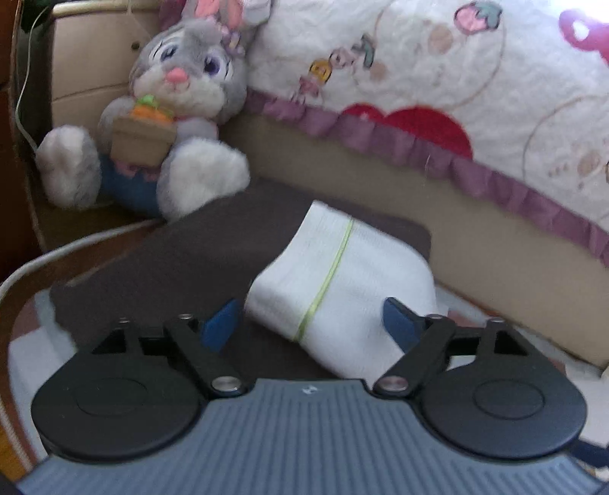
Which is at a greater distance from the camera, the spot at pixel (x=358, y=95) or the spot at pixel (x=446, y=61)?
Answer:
spot at pixel (x=358, y=95)
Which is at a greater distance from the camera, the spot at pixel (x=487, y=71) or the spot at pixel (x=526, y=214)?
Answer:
spot at pixel (x=526, y=214)
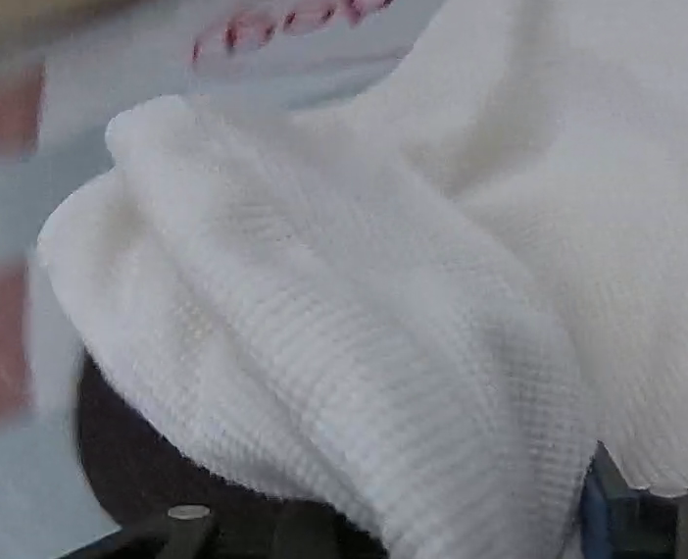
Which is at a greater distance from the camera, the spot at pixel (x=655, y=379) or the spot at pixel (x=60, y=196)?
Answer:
spot at pixel (x=60, y=196)
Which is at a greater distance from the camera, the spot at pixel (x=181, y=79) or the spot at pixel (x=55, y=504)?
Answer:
spot at pixel (x=181, y=79)
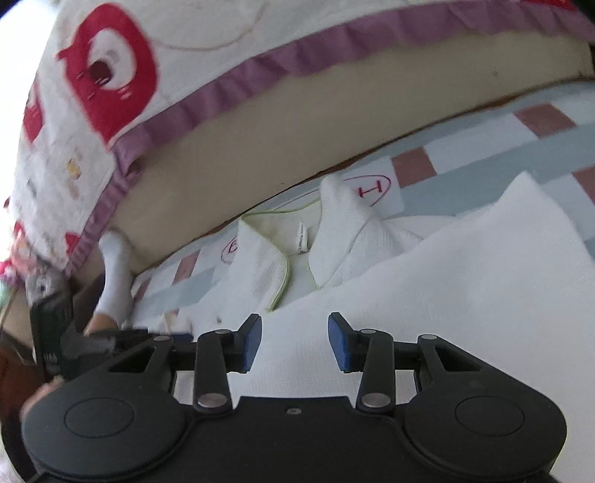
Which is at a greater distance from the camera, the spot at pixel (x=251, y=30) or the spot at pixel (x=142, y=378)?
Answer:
spot at pixel (x=251, y=30)
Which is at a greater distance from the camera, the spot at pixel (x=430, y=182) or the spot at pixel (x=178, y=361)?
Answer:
spot at pixel (x=430, y=182)
